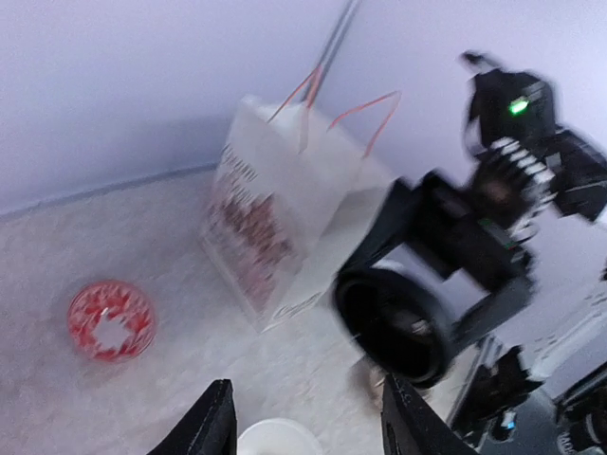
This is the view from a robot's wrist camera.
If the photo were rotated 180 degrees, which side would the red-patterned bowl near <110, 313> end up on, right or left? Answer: right
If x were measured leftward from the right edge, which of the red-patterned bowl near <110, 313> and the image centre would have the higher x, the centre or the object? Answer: the object
